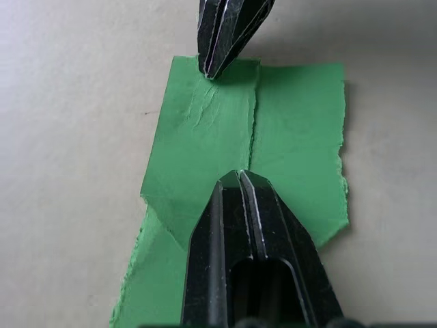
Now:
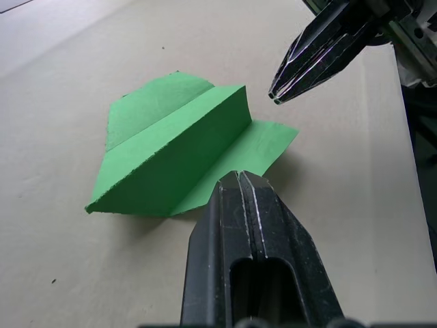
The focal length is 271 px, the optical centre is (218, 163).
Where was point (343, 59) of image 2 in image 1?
moved
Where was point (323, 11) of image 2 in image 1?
moved
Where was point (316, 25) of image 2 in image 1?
moved
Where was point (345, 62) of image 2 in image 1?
moved
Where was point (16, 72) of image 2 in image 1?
out of view
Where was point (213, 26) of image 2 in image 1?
out of view
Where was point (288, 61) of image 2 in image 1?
moved
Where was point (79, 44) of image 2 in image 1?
out of view
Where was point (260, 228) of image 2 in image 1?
on the gripper
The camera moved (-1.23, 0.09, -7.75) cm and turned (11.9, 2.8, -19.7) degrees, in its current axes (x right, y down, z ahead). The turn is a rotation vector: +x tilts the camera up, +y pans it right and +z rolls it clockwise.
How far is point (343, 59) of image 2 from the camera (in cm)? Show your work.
In image 1: it moved, so can't triangulate
Depth by eye ≈ 14.4 cm
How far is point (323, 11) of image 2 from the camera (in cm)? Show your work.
In image 1: it moved, so can't triangulate
Depth by eye ≈ 14.7 cm
